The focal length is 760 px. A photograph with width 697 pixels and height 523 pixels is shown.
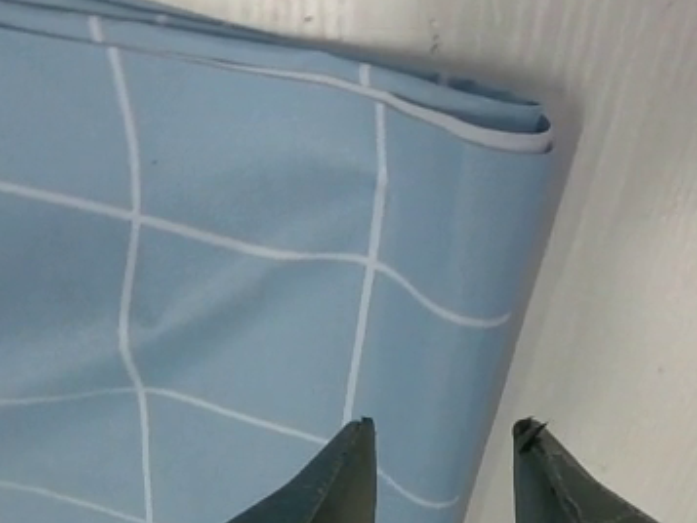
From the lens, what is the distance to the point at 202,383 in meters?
0.29

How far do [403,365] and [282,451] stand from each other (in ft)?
0.23

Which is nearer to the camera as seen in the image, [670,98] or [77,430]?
[670,98]

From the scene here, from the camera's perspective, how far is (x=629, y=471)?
251mm

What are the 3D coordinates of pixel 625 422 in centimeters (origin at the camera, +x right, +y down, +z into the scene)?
(9.3, 5.4, 24.3)

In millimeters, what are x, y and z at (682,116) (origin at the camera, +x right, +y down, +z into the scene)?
(88, -39, 195)

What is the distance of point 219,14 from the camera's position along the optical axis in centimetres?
22.7

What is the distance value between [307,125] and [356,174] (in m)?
0.02

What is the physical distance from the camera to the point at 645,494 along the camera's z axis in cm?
25.3

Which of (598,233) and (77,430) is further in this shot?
(77,430)

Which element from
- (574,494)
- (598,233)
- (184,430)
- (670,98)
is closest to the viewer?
(574,494)

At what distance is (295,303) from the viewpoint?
260mm

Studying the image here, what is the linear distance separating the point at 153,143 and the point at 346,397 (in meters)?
0.10

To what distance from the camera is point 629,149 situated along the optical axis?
0.668ft

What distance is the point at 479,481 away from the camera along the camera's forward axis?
0.28m

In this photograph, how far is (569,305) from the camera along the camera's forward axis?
23.0 cm

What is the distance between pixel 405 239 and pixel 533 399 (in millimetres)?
72

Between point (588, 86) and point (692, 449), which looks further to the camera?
point (692, 449)

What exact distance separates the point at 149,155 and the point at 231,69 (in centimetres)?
4.2

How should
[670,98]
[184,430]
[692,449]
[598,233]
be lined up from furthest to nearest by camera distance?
1. [184,430]
2. [692,449]
3. [598,233]
4. [670,98]

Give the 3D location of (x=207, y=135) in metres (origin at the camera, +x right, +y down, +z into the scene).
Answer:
(-0.041, -0.037, 0.243)

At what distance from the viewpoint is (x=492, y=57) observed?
20.6cm

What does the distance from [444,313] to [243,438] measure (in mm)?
109
